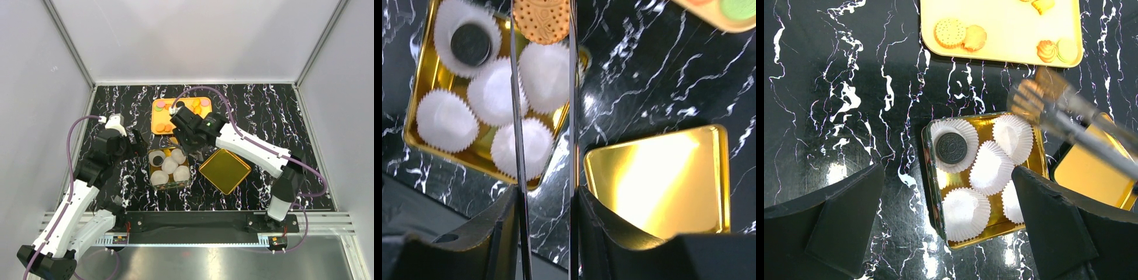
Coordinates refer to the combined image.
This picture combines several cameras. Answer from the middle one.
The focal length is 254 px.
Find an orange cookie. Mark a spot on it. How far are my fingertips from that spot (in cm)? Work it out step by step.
Where the fingertips would meet: at (548, 190), depth ≈ 14.9 cm
Orange cookie: at (541, 19), depth ≈ 18.7 cm
Ahead = object depth - fingertip depth = 18.7 - 14.9 = 3.8 cm
Right of the fingertips ≈ -0.6 cm
Down from the fingertips ≈ -12.2 cm
Total distance = sqrt(ahead^2 + right^2 + down^2) = sqrt(3.8^2 + (-0.6)^2 + (-12.2)^2) = 12.8 cm
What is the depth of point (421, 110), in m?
0.30
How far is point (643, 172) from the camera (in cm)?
33.8
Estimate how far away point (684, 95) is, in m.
0.30
